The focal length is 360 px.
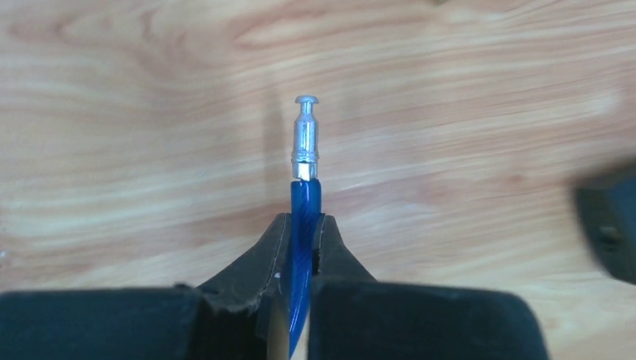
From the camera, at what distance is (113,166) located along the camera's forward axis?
175mm

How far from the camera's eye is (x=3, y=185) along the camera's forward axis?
0.556ft

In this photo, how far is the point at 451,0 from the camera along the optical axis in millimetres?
187

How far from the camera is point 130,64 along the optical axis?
0.172 m

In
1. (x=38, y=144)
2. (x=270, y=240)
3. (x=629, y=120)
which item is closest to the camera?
(x=270, y=240)

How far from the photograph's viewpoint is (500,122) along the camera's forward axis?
196 millimetres

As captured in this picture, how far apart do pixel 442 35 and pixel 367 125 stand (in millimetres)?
62

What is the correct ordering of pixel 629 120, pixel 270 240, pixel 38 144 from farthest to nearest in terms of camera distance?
pixel 629 120, pixel 38 144, pixel 270 240

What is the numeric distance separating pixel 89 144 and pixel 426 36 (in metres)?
0.179

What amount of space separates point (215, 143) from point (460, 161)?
0.131 meters

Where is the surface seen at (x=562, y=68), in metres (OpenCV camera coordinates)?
(0.135, -0.062, 0.198)

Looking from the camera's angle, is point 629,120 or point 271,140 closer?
point 271,140

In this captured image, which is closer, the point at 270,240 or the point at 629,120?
the point at 270,240

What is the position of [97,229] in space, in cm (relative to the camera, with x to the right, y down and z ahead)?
(-11.0, 2.5, 17.6)

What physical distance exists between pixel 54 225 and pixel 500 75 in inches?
9.61

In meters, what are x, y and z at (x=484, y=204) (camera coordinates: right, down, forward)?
(0.093, 0.014, 0.199)

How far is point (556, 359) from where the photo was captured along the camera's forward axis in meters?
0.212

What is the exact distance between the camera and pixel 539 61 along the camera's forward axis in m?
0.196

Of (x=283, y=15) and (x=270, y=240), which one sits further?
(x=283, y=15)

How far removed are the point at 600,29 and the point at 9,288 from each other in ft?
1.117

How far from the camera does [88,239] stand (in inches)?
6.93

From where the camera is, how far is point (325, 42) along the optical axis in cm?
18.2

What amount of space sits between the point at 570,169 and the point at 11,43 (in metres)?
0.297
